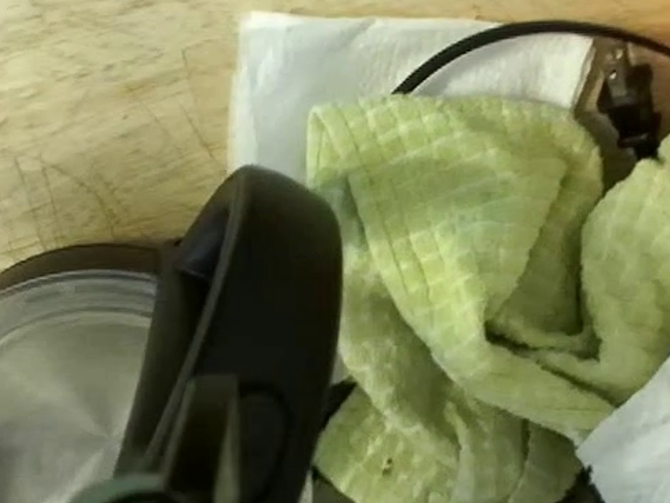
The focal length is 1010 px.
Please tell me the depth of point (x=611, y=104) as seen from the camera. Approx. 42 cm
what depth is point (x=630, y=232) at Approx. 38 cm
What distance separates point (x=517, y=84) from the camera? Approx. 41 cm
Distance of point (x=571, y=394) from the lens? Approx. 38 cm
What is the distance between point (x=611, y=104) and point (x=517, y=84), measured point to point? Approx. 4 cm
